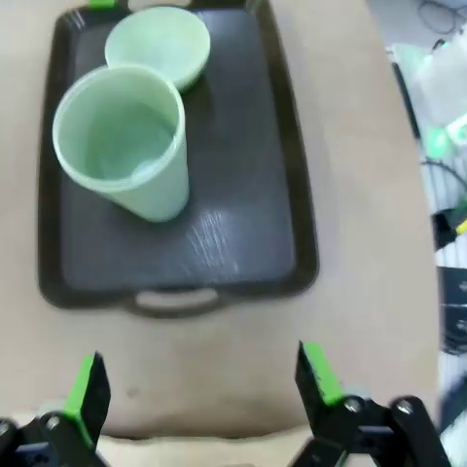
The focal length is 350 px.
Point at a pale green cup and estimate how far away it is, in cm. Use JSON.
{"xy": [124, 141], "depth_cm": 32.3}
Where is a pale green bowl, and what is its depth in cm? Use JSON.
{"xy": [157, 44], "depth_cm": 37.0}
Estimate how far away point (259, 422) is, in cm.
33.1
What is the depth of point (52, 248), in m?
0.364
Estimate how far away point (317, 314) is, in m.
0.342
